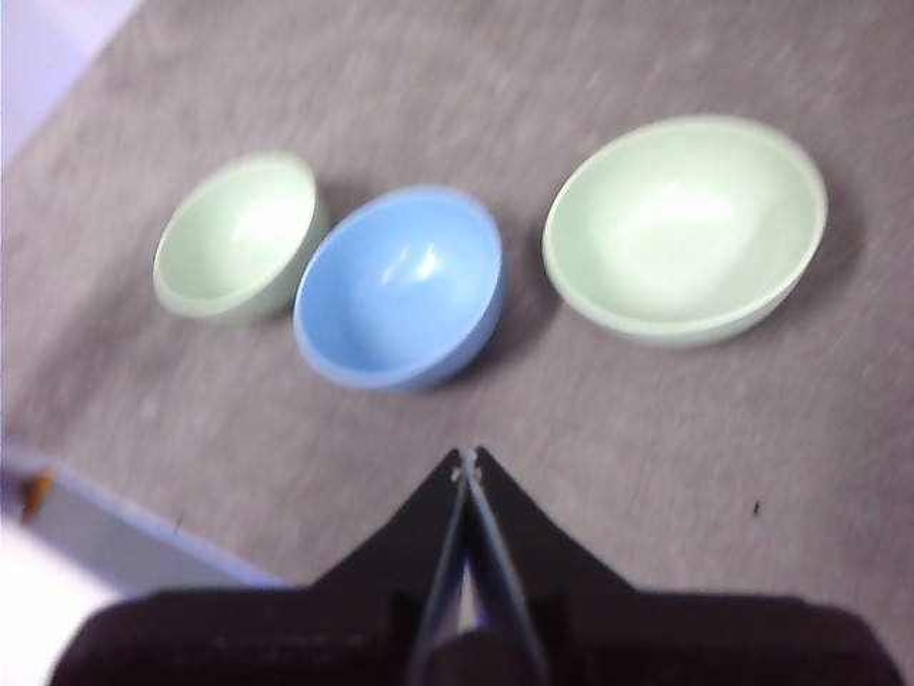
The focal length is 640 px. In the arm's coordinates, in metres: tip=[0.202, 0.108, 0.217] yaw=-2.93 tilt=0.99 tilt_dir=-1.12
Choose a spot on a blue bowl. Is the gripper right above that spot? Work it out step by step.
Blue bowl: pixel (403, 286)
Going straight down, the gripper lands at: (612, 636)
Gap right in the picture ≈ -0.115 m
Gap up in the picture ≈ 0.222 m
Picture right, in the arm's axes = (cos(yaw), sin(yaw)) = (cos(-2.93), sin(-2.93)) = (-0.978, -0.210)
Picture up, in the arm's axes = (-sin(yaw), cos(yaw)) = (0.210, -0.978)
Move = gap right * picture right + gap up * picture up = -0.115 * (-0.978, -0.210) + 0.222 * (0.210, -0.978) = (0.159, -0.193) m
New position = tip + move = (0.202, 0.108) + (0.159, -0.193) = (0.361, -0.085) m
Distance to move = sqrt(0.159^2 + (-0.193)^2) = 0.250 m
Lined up (within 0.02 m)? 0.250 >= 0.02, so no
